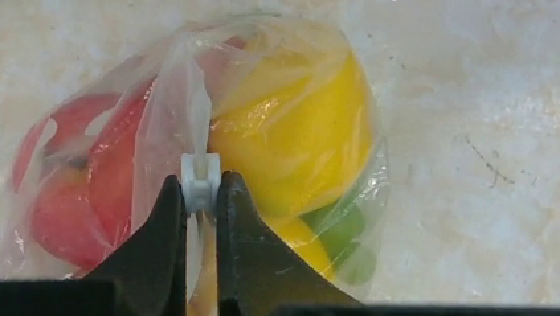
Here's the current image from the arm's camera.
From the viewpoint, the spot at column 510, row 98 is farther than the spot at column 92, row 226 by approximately 5 in.
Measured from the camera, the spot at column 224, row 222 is 4 in away.
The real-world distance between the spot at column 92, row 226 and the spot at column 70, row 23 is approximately 7 in.
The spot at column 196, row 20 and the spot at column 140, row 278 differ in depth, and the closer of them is the spot at column 140, row 278.
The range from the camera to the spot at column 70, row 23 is 14 in.
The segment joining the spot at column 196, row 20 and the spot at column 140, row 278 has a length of 11 in.
